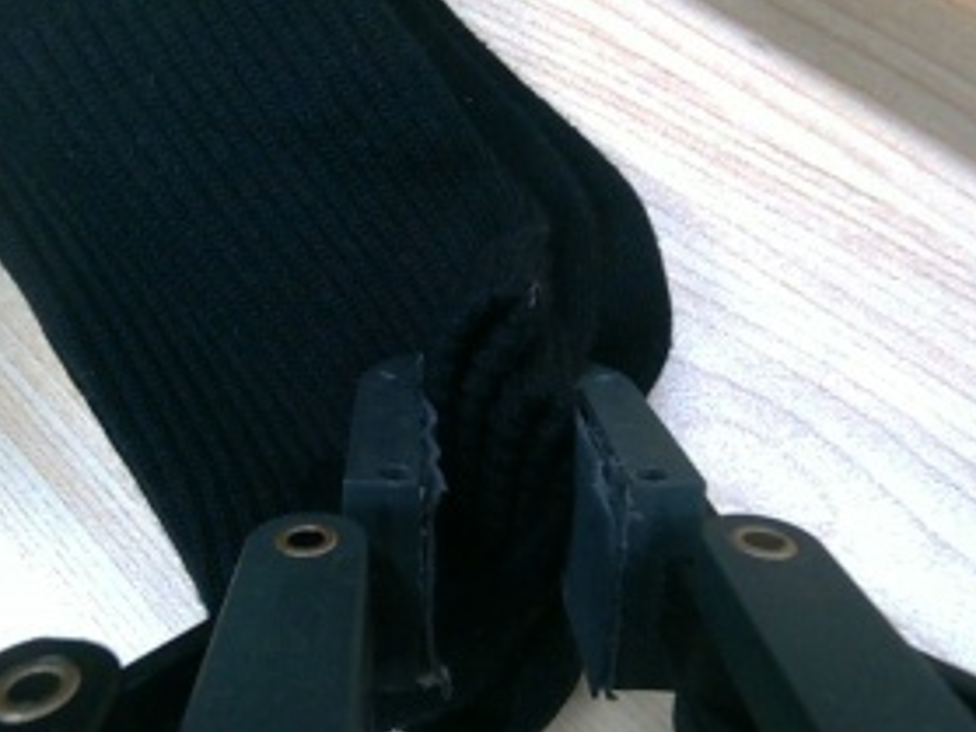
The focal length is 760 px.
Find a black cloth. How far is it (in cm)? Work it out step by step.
Location: (281, 197)
Edges: (91, 405), (531, 95)
Size in pixels = √((531 - 91)² + (405 - 95)²) = 538 px
Actual size ≈ 7.7 cm
Depth = focal length · actual size / size in pixels = 760 · 7.7 / 538 = 10.9 cm
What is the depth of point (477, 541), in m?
0.092
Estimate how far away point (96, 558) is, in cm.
13.3
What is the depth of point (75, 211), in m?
0.105
